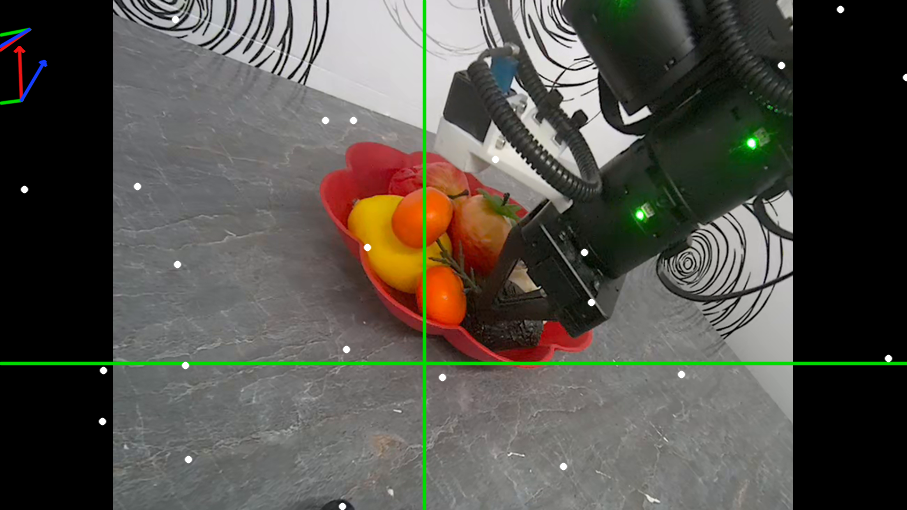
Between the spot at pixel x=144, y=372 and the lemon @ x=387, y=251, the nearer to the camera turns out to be the spot at pixel x=144, y=372.
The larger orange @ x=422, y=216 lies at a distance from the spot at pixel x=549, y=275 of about 10.5 centimetres.
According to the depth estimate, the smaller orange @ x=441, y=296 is 32.4 centimetres from the camera.
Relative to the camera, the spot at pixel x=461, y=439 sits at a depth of 31.4 centimetres.
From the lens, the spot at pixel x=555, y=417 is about 37.4 centimetres away.
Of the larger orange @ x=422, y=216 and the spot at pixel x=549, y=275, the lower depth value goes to the spot at pixel x=549, y=275.
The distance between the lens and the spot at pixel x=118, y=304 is 28.0 centimetres.
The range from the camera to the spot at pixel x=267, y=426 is 26.4 centimetres.
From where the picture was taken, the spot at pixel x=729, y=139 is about 20.3 centimetres away.
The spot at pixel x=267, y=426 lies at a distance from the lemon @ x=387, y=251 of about 13.2 centimetres.
